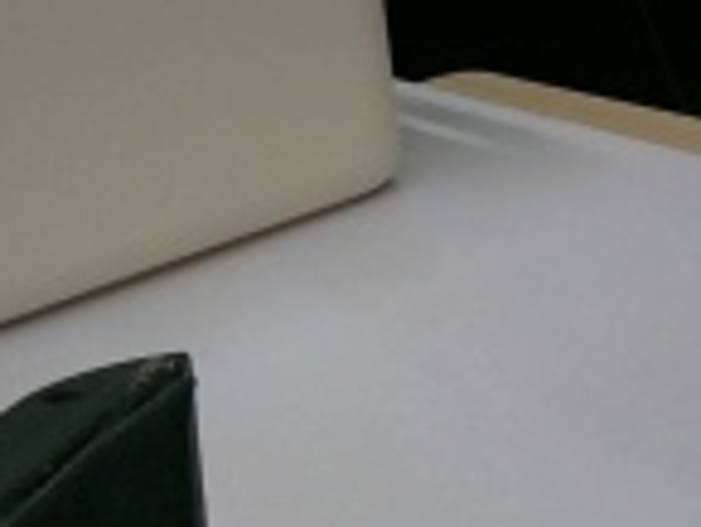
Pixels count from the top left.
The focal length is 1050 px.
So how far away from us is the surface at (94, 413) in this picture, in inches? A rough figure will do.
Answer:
It's roughly 3 in from the lens.
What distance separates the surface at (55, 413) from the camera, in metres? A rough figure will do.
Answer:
It's 0.08 m away.
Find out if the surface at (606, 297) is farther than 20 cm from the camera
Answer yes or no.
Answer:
Yes.
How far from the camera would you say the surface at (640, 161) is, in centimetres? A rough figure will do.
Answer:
About 53 cm from the camera.
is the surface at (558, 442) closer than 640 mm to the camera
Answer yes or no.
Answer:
Yes.
